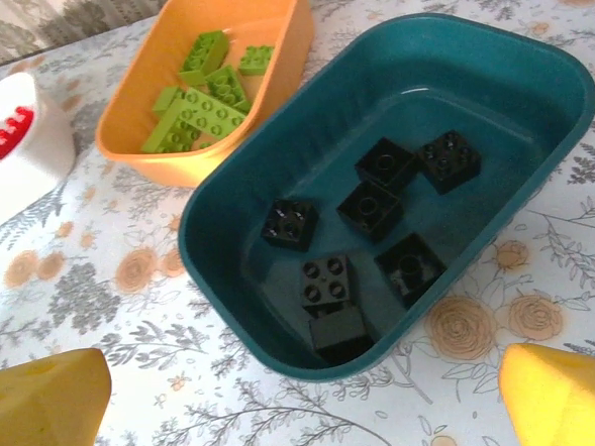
The surface at 425,20: more than 0.2 meters from the lens or not? Answer yes or no.
=> Yes
Checking: how far is the surface at 229,228 from my camera right now?
=> 0.294 meters
camera to the surface at 495,399 distance pls
=> 0.211 meters
Work out how far the surface at 164,135 is from the camera's viewpoint.
=> 0.356 meters
So how far is the surface at 164,135 from the surface at 495,399?
=> 0.321 meters
how far apart the surface at 169,418 and the surface at 425,20
=> 0.328 meters
For my depth test, please say which of the surface at 433,121 and the surface at 358,224 is the farther object.
=> The surface at 433,121
Check whether the distance from the camera to the surface at 169,418 exceeds 0.13 meters. Answer yes or no.
=> Yes
